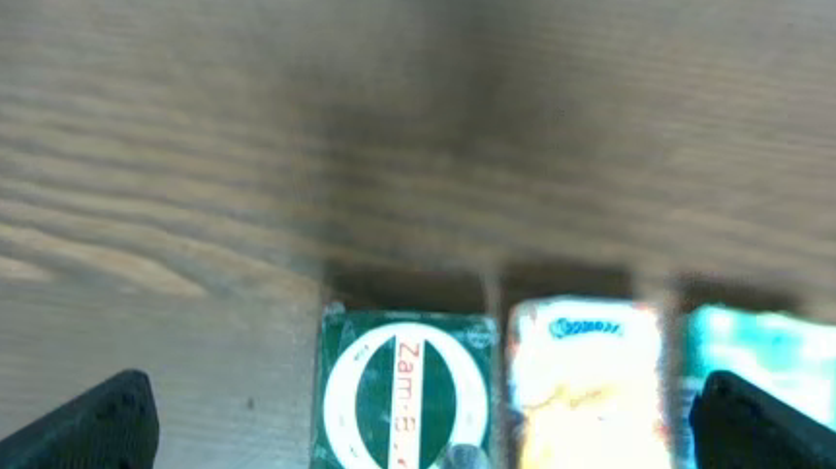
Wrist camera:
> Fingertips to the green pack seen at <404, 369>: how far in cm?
12.5
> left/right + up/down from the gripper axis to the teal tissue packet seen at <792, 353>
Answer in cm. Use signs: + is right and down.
13.1, 7.7
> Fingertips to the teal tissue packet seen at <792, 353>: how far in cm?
18.2
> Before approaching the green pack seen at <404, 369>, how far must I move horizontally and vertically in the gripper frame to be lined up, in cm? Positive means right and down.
-0.5, 7.9
